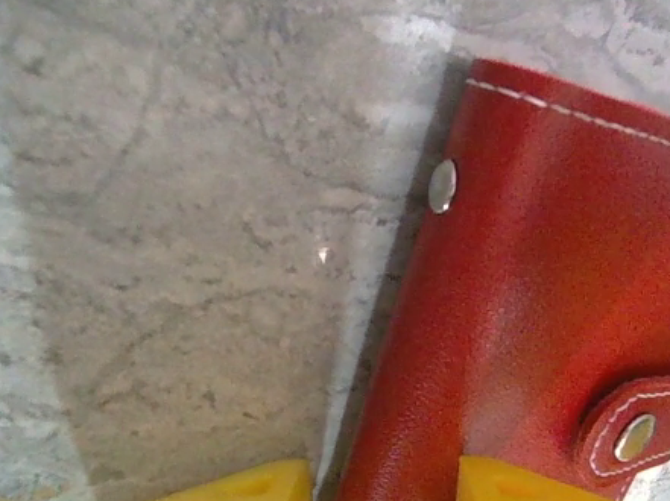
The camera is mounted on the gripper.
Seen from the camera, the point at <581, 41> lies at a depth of 0.087 metres.
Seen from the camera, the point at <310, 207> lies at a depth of 0.074 metres.
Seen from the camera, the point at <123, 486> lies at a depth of 0.076 metres.
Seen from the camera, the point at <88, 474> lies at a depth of 0.072 metres.
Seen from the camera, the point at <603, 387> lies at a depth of 0.096 metres.
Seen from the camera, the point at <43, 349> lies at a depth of 0.064 metres.
